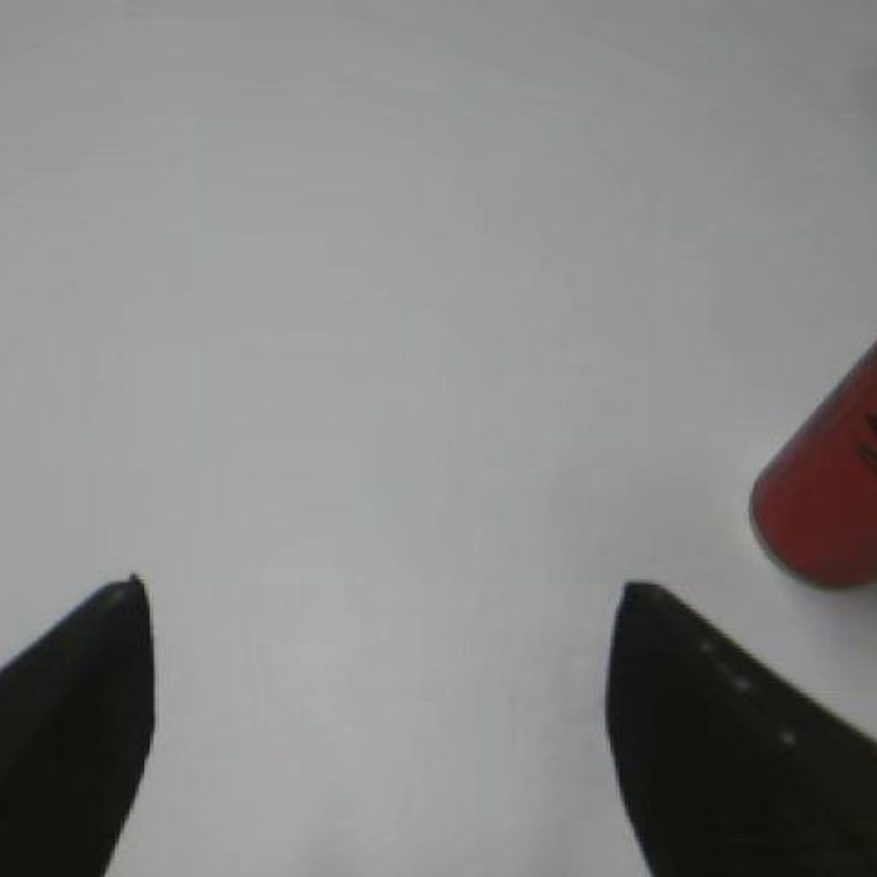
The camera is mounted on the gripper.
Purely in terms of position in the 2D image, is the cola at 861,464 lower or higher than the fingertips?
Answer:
Higher.
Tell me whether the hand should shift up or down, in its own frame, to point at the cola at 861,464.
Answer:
down
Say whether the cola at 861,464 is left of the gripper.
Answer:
No.
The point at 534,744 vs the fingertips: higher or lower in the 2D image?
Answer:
Lower.
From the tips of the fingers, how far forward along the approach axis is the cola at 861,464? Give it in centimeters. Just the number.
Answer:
14.1
